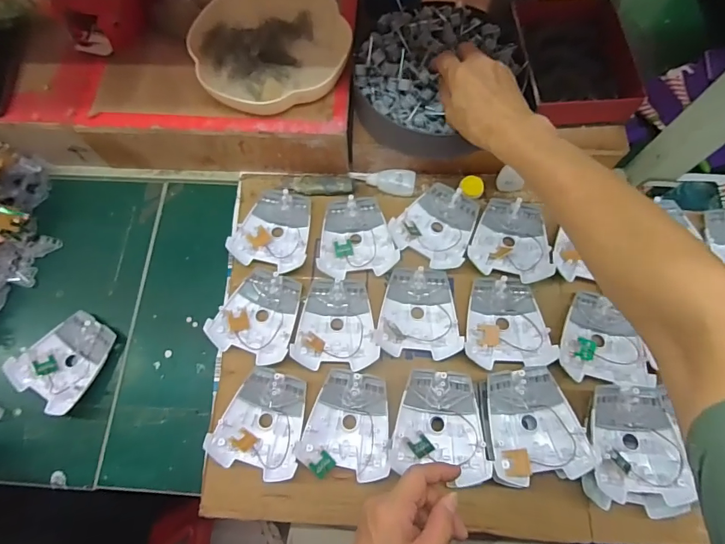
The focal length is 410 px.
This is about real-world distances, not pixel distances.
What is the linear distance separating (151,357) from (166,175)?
0.262 metres

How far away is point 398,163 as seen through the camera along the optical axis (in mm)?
554

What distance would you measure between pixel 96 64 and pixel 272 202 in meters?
0.297

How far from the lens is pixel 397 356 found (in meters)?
0.486

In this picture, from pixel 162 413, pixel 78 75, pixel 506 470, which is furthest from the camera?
pixel 78 75

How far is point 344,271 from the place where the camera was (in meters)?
0.522

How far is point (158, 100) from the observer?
0.527 meters

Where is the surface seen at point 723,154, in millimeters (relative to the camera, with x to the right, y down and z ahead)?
(494, -160, 579)

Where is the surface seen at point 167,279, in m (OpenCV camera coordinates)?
(-0.258, 0.010, 0.534)

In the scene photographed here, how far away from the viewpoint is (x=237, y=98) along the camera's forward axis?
50.1cm

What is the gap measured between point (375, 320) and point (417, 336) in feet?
0.176

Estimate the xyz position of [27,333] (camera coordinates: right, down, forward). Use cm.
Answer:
(-44.7, 8.3, 53.2)

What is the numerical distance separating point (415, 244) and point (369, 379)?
0.585 ft

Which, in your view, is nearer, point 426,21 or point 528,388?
point 528,388

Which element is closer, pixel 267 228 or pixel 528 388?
pixel 528 388

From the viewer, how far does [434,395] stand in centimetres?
44.5

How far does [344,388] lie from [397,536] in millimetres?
172

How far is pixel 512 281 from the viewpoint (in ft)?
1.684

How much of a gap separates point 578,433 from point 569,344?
10.0 cm

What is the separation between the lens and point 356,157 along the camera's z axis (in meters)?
0.557

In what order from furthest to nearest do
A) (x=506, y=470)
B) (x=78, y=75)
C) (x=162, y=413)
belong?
(x=78, y=75) > (x=162, y=413) > (x=506, y=470)

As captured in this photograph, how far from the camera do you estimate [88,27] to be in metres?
0.530

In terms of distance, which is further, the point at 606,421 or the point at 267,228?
the point at 267,228
